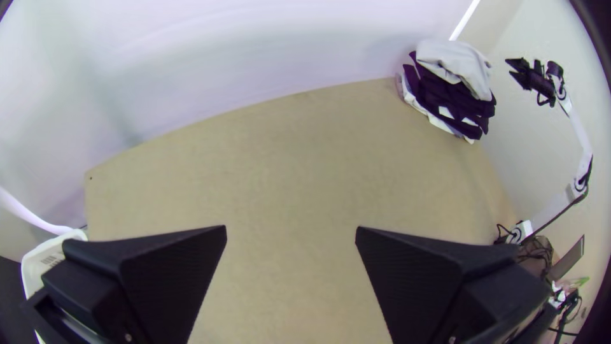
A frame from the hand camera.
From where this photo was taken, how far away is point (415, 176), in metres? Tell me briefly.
Point (415, 176) is at a depth of 0.482m.

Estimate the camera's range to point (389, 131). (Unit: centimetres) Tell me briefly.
In this image, the depth of point (389, 131) is roughly 53.3cm.

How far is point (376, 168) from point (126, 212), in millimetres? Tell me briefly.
distance from point (376, 168) to point (126, 212) is roughly 554mm

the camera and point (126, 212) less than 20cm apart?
No.

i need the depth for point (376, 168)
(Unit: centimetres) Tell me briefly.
The estimated depth of point (376, 168) from the camera is 47.5cm.

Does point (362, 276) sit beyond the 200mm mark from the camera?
Yes.

